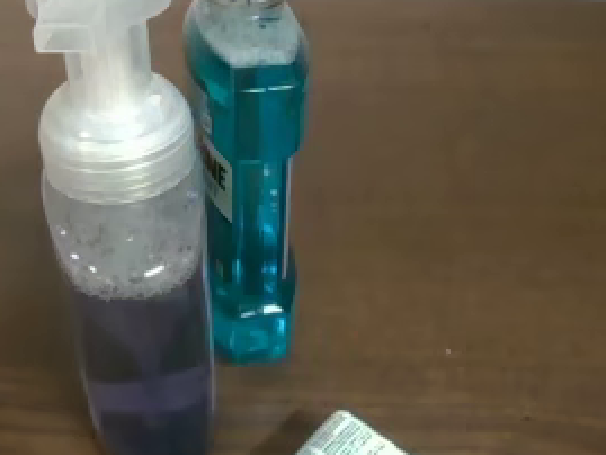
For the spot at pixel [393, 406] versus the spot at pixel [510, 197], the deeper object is the spot at pixel [510, 197].
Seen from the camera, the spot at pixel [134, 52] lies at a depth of 17.3 cm.
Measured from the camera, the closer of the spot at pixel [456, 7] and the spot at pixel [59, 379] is the spot at pixel [59, 379].
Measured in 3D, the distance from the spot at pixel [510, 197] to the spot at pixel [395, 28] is 20.7 cm.
